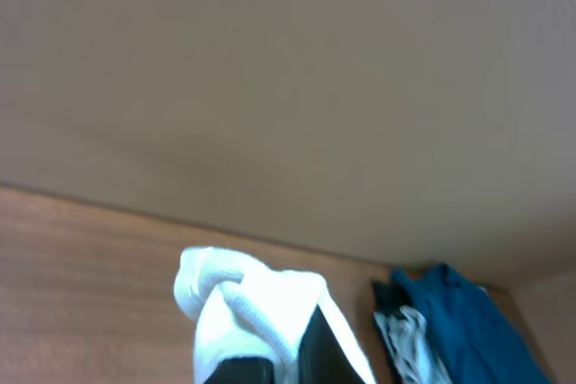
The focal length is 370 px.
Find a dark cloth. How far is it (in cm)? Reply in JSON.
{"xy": [480, 345], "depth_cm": 50.9}
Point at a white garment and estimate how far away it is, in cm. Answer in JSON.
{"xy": [417, 361], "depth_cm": 45.7}
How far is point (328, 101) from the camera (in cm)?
31.1
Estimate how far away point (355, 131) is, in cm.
34.4
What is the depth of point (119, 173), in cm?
35.4
